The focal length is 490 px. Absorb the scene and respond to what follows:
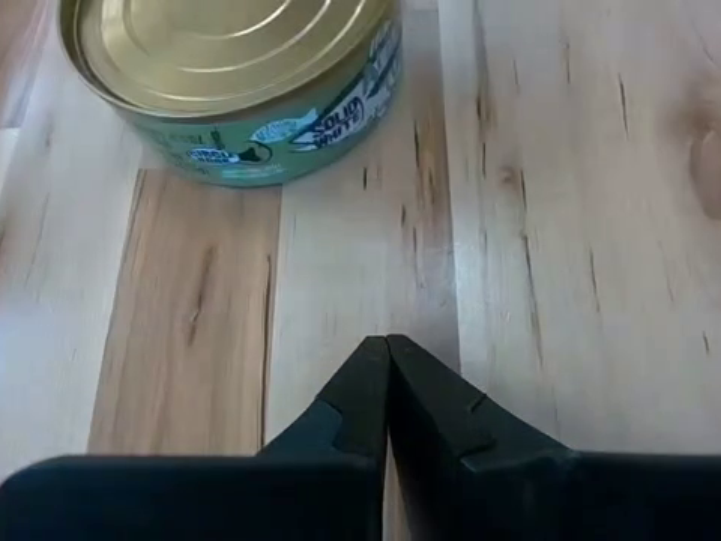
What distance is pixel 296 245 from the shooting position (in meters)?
0.12

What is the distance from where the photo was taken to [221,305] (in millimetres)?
121

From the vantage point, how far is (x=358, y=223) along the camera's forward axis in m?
0.12

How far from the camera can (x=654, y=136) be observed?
123mm

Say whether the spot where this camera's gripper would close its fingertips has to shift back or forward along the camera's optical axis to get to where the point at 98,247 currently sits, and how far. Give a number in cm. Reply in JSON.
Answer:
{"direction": "forward", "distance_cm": 2.2}

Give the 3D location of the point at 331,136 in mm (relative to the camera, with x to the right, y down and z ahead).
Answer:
(-7, -33, 121)

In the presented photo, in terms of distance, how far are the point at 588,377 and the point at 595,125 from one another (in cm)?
6.5

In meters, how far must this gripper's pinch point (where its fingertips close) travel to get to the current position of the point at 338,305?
0.02

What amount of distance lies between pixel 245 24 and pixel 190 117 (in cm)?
2.4

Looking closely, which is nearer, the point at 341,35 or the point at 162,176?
the point at 341,35

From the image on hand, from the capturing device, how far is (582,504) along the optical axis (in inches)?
1.42

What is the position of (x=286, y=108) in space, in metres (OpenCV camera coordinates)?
(-0.016, -0.035, 0.106)

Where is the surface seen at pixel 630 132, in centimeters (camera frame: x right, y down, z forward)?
(6.8, -3.5, 12.4)

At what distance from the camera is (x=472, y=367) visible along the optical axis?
0.357 feet

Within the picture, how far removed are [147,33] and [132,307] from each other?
66mm

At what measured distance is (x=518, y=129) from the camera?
5.05 inches

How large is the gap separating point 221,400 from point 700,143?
0.432ft

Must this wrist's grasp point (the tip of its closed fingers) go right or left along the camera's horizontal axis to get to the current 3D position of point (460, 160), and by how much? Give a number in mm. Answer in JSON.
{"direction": "right", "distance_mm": 19}

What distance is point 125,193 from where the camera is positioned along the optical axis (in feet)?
0.45

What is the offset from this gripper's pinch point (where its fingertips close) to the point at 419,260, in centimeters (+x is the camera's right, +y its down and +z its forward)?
(0.8, -2.2, 0.9)

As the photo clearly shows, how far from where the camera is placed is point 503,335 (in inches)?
4.35

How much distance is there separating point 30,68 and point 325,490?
0.604 feet

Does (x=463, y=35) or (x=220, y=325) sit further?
(x=463, y=35)

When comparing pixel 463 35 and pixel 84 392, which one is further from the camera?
pixel 463 35
